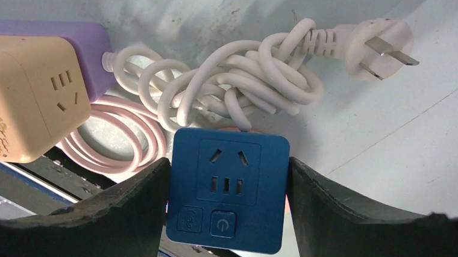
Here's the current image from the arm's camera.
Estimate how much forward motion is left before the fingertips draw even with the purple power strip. 7.4cm
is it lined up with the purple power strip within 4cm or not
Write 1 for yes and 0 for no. 0
